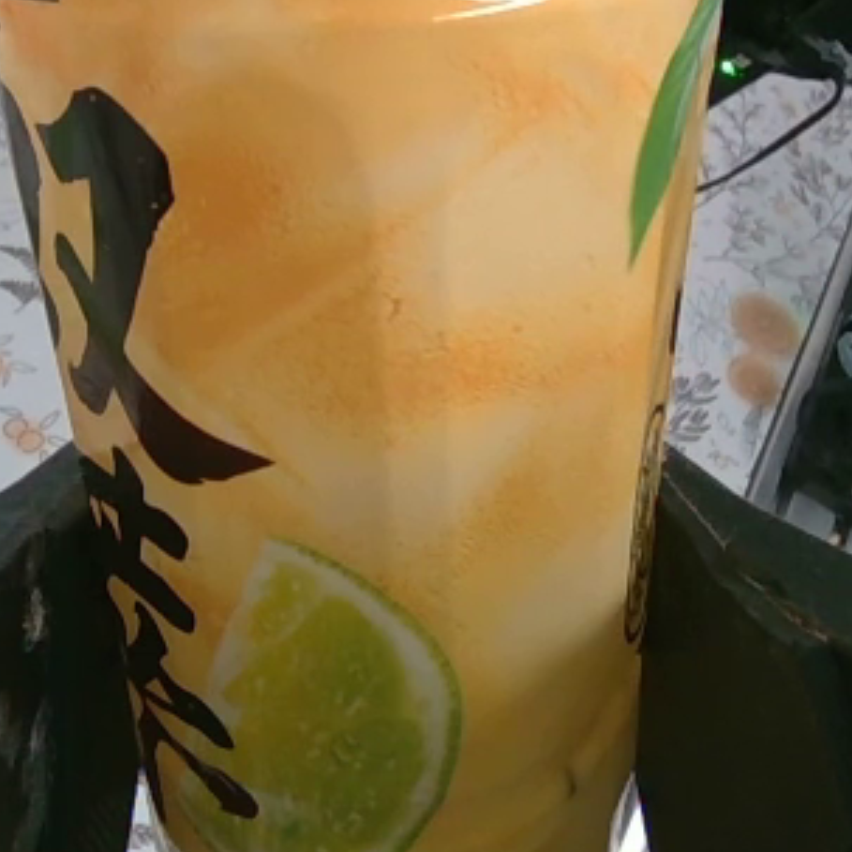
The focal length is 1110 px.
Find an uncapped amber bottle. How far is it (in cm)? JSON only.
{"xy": [355, 316], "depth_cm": 7.9}
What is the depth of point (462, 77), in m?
0.07
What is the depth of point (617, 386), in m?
0.09
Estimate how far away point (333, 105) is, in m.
0.07
